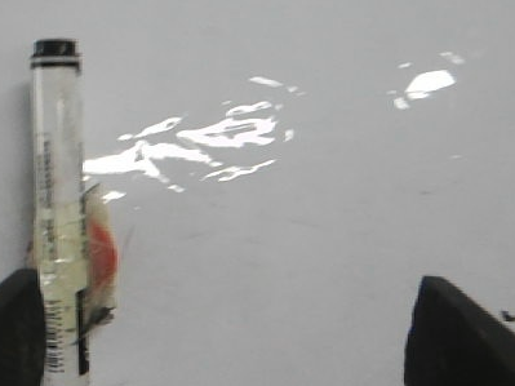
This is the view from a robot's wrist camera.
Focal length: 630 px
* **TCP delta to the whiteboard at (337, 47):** right 4.4 centimetres / up 1.8 centimetres / forward 14.5 centimetres
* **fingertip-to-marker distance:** 9.4 centimetres
